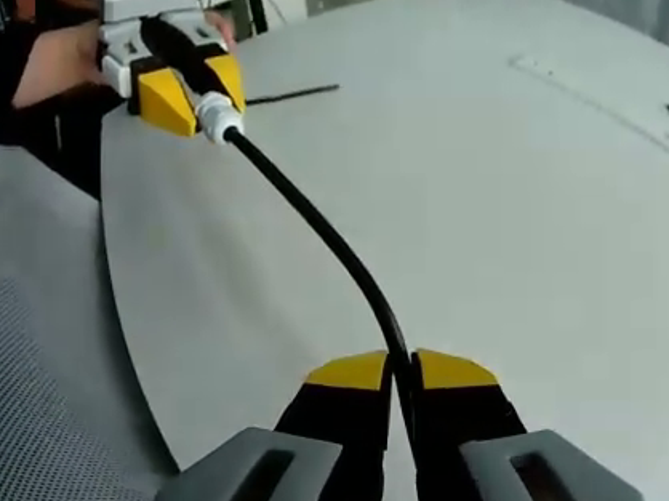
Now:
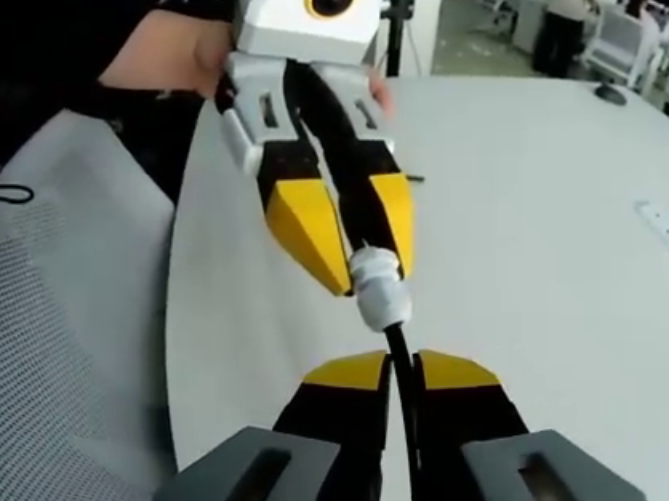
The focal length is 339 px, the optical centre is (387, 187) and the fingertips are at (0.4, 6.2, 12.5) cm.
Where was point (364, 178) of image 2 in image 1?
[201, 62]
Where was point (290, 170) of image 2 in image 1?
[148, 70]
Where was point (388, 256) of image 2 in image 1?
[219, 95]
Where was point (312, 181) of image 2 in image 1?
[163, 70]
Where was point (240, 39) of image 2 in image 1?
[105, 15]
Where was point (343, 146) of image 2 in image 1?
[186, 51]
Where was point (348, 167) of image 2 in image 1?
[189, 60]
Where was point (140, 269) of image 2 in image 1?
[82, 261]
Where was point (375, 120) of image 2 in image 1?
[208, 34]
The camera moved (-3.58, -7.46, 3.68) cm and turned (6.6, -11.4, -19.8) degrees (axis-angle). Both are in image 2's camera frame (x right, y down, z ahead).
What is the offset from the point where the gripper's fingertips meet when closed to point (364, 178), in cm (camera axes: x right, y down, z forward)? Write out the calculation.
Match in image 1: (201, 62)
Lens distortion: too large to triangulate
Depth by eye ≈ 15.7 cm
Right of the camera = (x - centre x) · depth / focal length = (364 - 387) · 15.7 / 339 = -1.1 cm
Down from the camera = (y - centre y) · depth / focal length = (178 - 187) · 15.7 / 339 = -0.4 cm
From the fingertips = (right, down, depth) - fingertips = (-1.1, -0.4, 15.7) - (0.4, 6.2, 12.5) = (-1.5, -6.6, 3.2) cm
Between the fingers? no
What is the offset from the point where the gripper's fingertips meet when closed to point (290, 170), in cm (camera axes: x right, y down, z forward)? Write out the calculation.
Match in image 1: (148, 70)
Lens distortion: too large to triangulate
Depth by eye ≈ 14.2 cm
Right of the camera = (x - centre x) · depth / focal length = (290 - 387) · 14.2 / 339 = -4.1 cm
Down from the camera = (y - centre y) · depth / focal length = (170 - 187) · 14.2 / 339 = -0.7 cm
From the fingertips = (right, down, depth) - fingertips = (-4.1, -0.7, 14.2) - (0.4, 6.2, 12.5) = (-4.5, -6.9, 1.7) cm
Between the fingers? no
